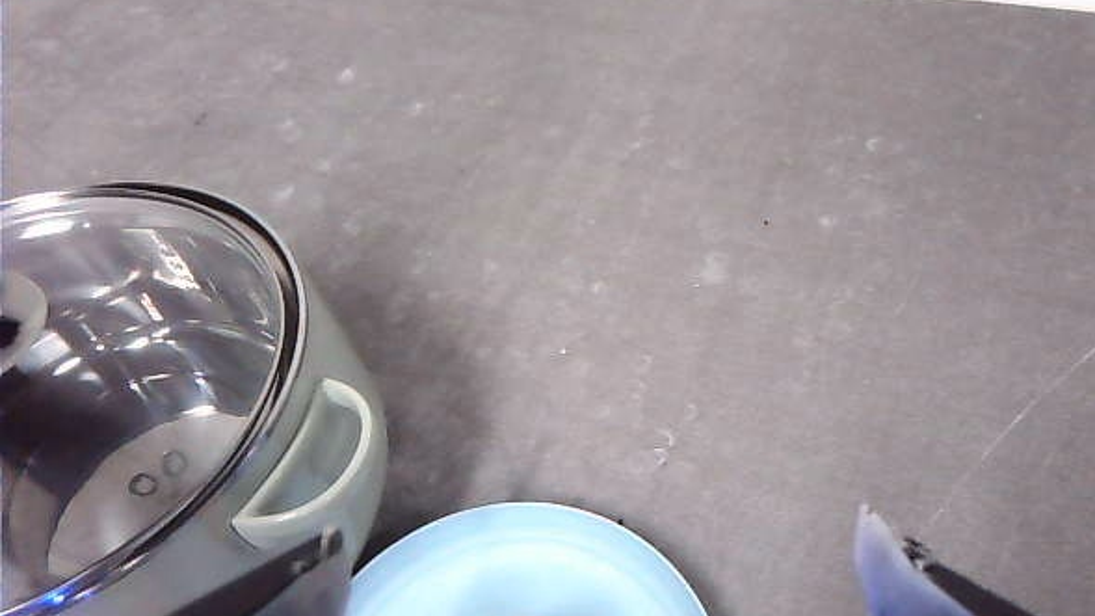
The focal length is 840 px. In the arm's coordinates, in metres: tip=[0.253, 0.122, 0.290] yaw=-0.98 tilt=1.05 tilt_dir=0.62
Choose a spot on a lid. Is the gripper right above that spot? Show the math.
Lid: at (151, 300)
Where the gripper would land: below the image
Offset right in the image ≈ -0.244 m
Offset up in the image ≈ 0.244 m
Image right, in the arm's axes = (cos(yaw), sin(yaw)) = (cos(-0.98), sin(-0.98)) = (0.557, -0.830)
Image up, in the arm's axes = (-sin(yaw), cos(yaw)) = (0.830, 0.557)
Move = offset right * image right + offset up * image up = -0.244 * (0.557, -0.830) + 0.244 * (0.830, 0.557) = (0.067, 0.338) m
Target = tip + move = (0.253, 0.122) + (0.067, 0.338) = (0.320, 0.460) m
Distance to move = sqrt(0.067^2 + 0.338^2) = 0.345 m
Lined up (within 0.02 m)? 0.345 >= 0.02, so no
